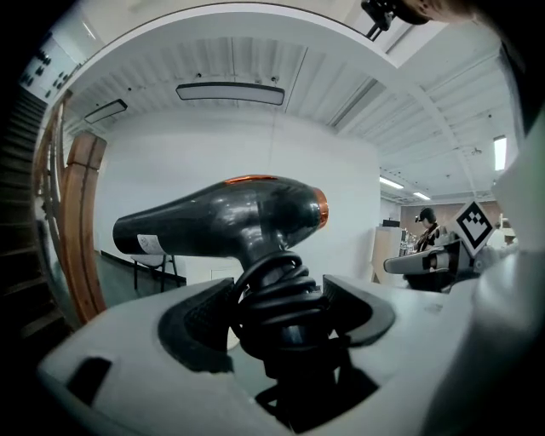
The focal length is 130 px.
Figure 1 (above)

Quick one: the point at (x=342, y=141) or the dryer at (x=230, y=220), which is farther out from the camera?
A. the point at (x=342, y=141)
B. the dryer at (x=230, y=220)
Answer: A. the point at (x=342, y=141)
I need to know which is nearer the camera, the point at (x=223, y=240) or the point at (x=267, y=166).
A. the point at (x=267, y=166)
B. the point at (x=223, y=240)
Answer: B. the point at (x=223, y=240)
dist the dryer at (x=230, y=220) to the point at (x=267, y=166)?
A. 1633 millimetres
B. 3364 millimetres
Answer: A. 1633 millimetres
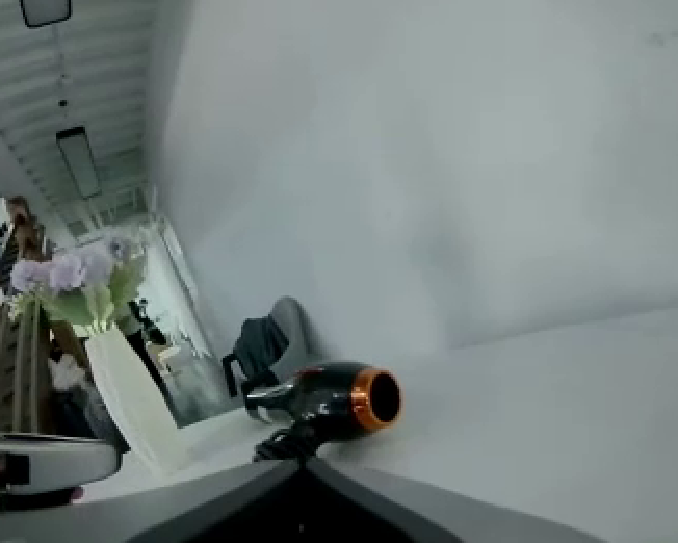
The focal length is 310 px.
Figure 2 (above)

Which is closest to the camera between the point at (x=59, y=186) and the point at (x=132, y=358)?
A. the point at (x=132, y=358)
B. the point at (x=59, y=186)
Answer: A. the point at (x=132, y=358)
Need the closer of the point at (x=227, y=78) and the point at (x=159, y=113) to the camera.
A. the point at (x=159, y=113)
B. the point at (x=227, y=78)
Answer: B. the point at (x=227, y=78)
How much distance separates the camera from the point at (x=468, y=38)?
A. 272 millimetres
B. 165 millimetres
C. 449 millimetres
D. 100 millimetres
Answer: C. 449 millimetres
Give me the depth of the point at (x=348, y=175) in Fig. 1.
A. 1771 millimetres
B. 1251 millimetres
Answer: A. 1771 millimetres
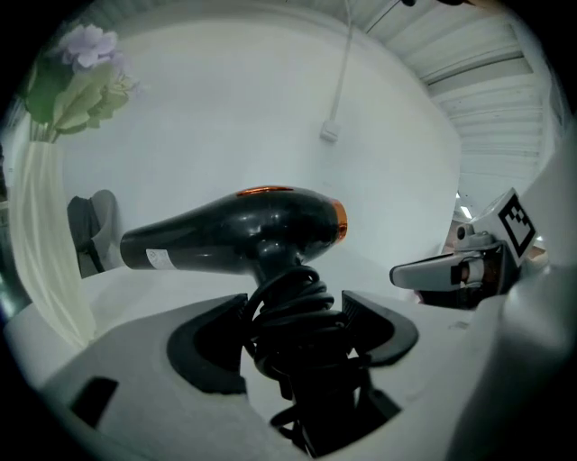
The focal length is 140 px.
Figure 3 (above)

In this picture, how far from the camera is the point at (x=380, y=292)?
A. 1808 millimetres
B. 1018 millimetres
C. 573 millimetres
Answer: B. 1018 millimetres
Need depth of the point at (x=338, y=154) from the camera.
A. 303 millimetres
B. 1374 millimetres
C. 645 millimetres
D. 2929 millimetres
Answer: C. 645 millimetres
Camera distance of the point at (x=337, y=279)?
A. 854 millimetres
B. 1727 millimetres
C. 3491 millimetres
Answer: A. 854 millimetres
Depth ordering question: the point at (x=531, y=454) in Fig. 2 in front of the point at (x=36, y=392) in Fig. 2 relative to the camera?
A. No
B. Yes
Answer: B. Yes
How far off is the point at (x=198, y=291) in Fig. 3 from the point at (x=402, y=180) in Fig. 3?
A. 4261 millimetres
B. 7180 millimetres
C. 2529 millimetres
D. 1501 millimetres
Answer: D. 1501 millimetres
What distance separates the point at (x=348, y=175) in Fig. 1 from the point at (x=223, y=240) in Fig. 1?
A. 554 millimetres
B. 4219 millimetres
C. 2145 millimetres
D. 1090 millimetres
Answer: C. 2145 millimetres
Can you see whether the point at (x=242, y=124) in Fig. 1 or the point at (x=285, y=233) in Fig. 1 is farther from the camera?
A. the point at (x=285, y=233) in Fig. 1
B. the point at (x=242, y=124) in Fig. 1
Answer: B. the point at (x=242, y=124) in Fig. 1
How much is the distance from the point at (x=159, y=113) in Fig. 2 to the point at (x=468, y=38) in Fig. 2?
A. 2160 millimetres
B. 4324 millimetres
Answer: A. 2160 millimetres
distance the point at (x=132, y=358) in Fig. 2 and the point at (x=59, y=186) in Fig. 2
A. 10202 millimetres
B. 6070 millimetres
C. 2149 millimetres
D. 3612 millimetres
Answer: D. 3612 millimetres
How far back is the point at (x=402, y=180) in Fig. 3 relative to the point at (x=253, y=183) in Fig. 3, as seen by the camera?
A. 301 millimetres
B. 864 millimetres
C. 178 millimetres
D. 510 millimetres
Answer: C. 178 millimetres
